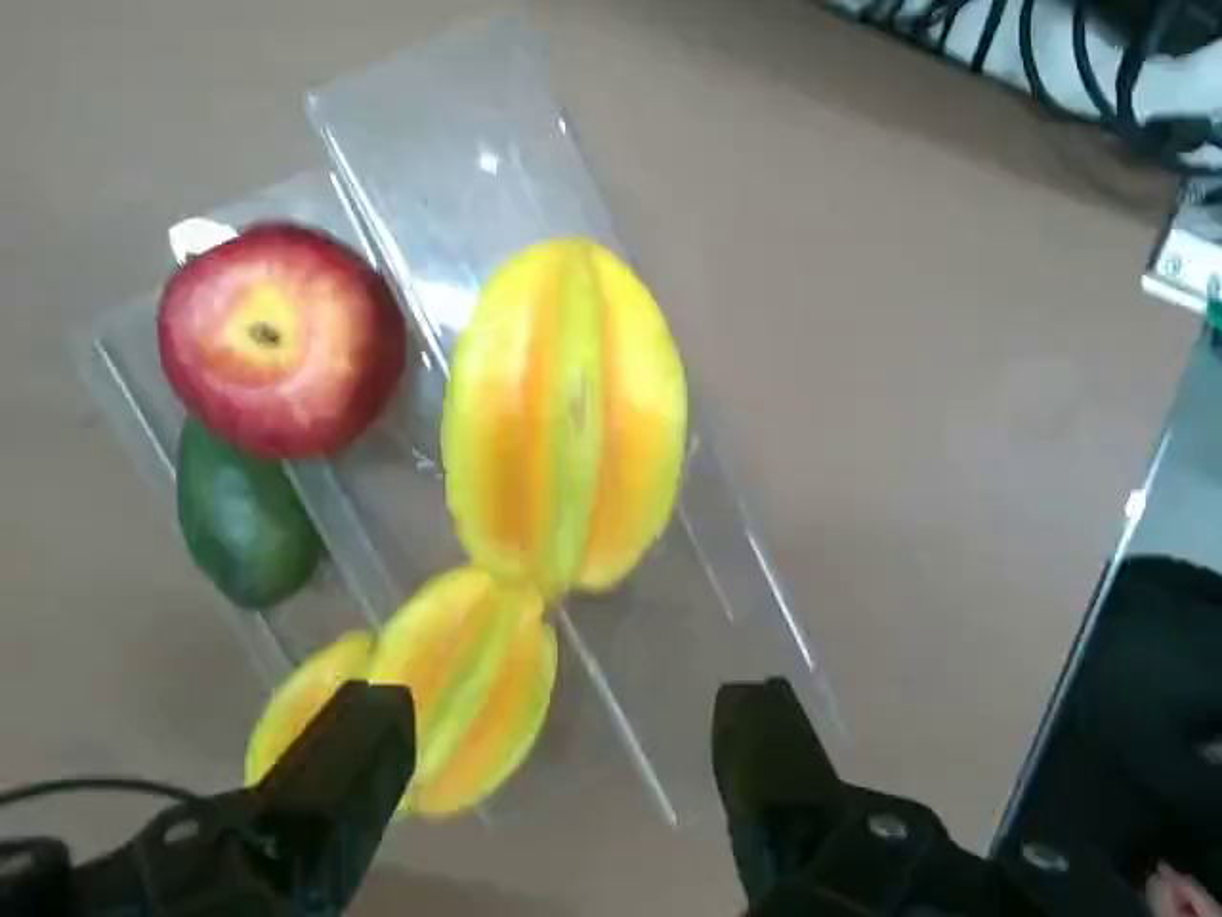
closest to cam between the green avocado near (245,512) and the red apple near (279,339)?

the red apple

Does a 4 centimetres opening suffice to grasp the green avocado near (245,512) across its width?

nope

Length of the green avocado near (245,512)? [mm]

90 millimetres

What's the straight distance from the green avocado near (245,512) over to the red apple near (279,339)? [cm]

11.1 centimetres

